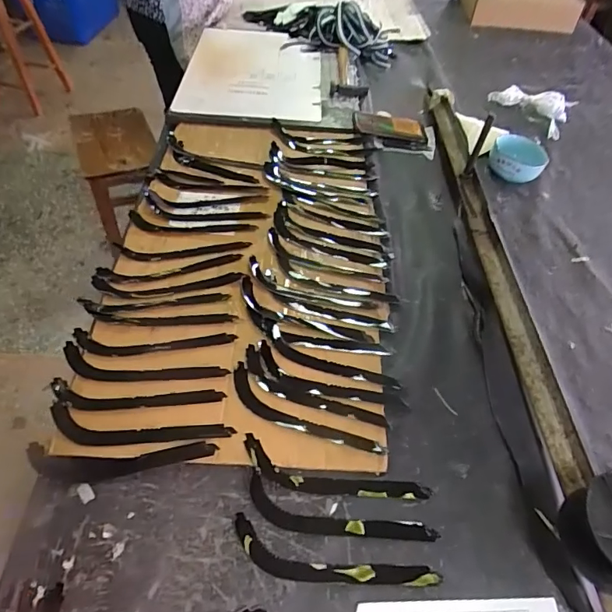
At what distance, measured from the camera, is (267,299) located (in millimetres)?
696

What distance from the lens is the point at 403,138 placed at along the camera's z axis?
1.005 m

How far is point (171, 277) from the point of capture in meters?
0.711

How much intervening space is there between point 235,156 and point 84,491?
66.6cm

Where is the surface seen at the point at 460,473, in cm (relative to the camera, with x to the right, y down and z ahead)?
(18.3, 19.8, 54.9)

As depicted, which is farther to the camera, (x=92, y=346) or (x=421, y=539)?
(x=92, y=346)

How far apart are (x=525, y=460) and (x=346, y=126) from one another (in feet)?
2.462

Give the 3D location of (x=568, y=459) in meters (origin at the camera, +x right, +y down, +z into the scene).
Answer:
(0.291, 0.171, 0.516)

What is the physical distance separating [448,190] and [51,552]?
33.02 inches

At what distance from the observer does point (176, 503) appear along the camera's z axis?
50.7 centimetres

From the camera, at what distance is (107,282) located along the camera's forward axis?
0.694 metres

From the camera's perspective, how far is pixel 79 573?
0.460 m

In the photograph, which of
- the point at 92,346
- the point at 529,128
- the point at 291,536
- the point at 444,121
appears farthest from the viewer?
the point at 529,128

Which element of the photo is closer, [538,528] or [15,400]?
[538,528]

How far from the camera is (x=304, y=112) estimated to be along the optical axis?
42.08 inches

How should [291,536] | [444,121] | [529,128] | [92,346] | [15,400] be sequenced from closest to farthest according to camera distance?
[291,536] < [92,346] < [444,121] < [529,128] < [15,400]

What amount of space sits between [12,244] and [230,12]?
50.50 inches

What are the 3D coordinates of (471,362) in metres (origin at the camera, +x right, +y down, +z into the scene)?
(0.235, 0.080, 0.660)

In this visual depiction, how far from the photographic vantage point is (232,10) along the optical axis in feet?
4.809

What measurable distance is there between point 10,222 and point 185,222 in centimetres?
171.6

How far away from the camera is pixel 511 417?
0.581 meters

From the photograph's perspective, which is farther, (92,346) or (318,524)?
(92,346)

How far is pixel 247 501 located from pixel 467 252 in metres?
0.513
